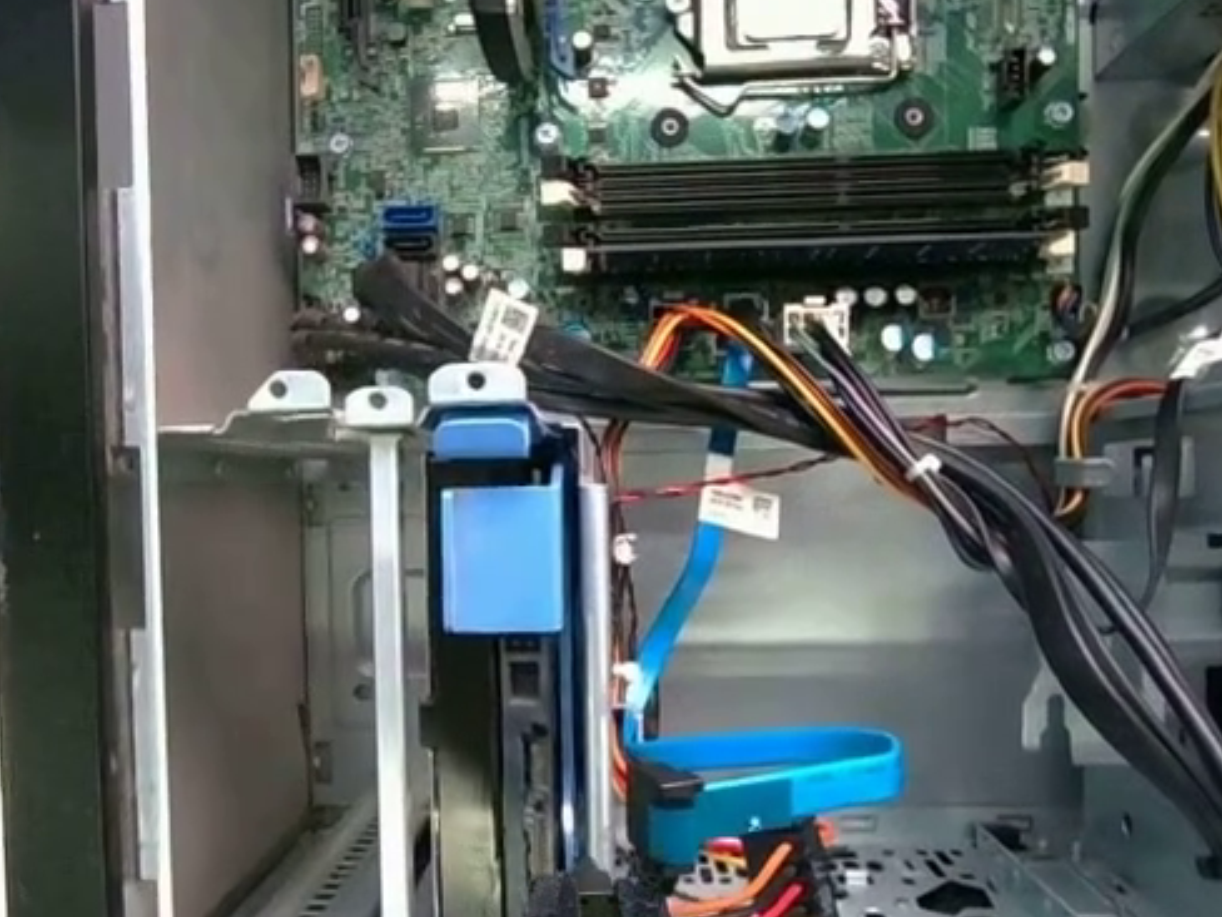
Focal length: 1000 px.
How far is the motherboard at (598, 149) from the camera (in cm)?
30.9
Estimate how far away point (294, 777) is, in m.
0.311
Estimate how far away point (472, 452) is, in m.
0.174
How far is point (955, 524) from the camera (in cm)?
24.9
